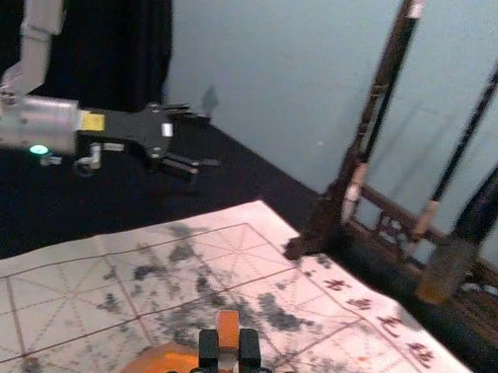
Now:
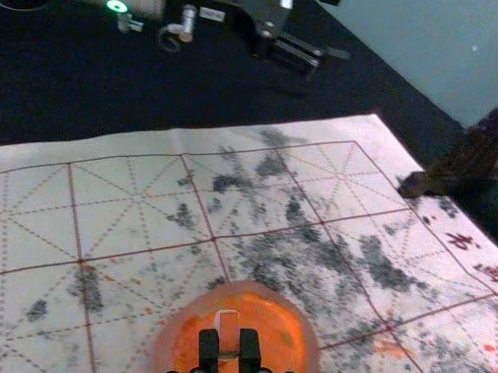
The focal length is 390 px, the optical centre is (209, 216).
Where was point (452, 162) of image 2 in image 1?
[314, 226]
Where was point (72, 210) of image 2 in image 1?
[13, 315]
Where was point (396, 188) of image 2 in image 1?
[283, 253]
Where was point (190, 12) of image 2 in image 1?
[96, 147]
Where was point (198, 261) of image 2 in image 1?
[127, 336]
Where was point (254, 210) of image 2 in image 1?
[170, 289]
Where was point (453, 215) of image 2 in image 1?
[328, 266]
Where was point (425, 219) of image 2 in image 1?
[307, 273]
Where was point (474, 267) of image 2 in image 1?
[347, 302]
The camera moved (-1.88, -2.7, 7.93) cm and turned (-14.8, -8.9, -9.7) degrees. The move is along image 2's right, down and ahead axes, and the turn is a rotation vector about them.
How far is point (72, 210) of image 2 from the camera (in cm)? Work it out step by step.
Same point in image 1: (13, 315)
Lens distortion: small
With the camera's turn undone = (13, 315) rotated by (14.8, 8.9, 9.7) degrees = (83, 183)
Parallax in y = 183 - 210 = -27 px
Pixels from centre = 183 - 216 = -33 px
Depth = (focal length × move down - pixels from centre × move ahead) / parallax = (390 × (-2.7) - (-33) × 7.93) / (-27) = (-1053 - (-261.69)) / (-27) = -791.31 / (-27) = 29.3 cm
